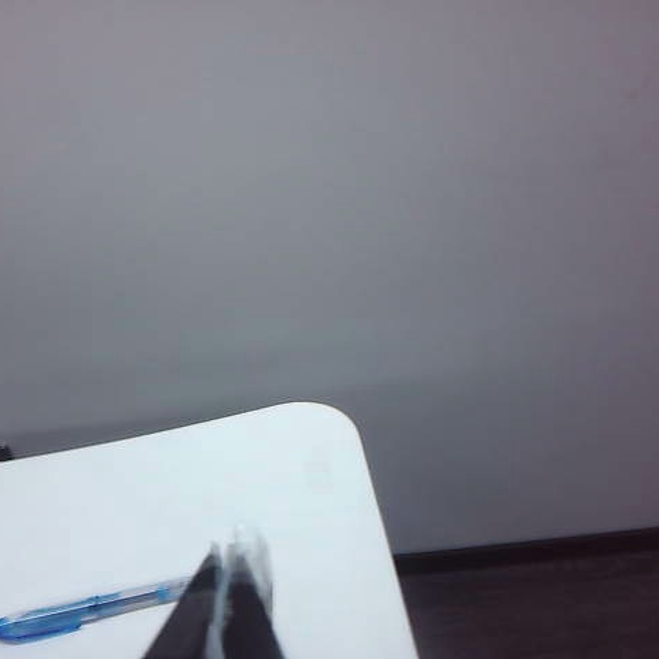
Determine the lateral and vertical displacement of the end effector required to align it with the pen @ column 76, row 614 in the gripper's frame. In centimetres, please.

Left 11.5 centimetres, then down 26.4 centimetres

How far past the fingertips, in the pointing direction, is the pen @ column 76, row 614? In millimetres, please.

~168 millimetres

